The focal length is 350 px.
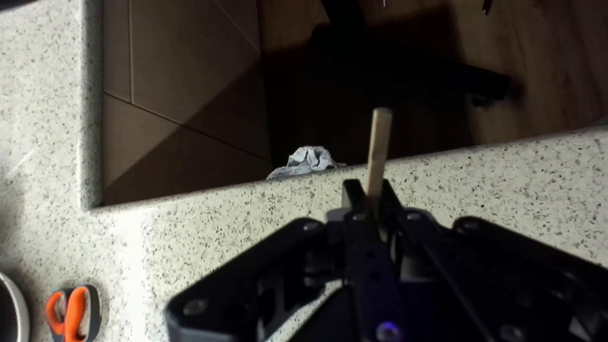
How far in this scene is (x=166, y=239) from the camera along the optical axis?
41.1 cm

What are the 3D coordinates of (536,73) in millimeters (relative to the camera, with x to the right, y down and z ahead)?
(725, -309, 1096)

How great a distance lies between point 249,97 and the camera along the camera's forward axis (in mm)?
1111

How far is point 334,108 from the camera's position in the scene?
125.6 cm

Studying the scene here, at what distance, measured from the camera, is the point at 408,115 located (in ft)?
3.896

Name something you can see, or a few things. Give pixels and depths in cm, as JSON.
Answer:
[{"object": "angular black linkages", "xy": [228, 280], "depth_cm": 9.4}]

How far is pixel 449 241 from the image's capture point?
0.105 m

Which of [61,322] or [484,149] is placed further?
[61,322]

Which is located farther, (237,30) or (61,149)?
(237,30)

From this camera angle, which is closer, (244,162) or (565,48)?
(244,162)

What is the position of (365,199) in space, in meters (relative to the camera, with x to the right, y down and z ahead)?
(0.026, 0.012, 0.150)

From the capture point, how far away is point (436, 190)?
1.101ft

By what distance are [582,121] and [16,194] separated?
1.365 m

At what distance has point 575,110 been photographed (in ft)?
3.453

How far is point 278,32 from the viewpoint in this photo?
1356 millimetres

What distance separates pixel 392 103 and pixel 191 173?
0.760 m

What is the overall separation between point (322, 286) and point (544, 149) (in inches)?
11.28

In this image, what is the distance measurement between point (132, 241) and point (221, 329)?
0.392 metres
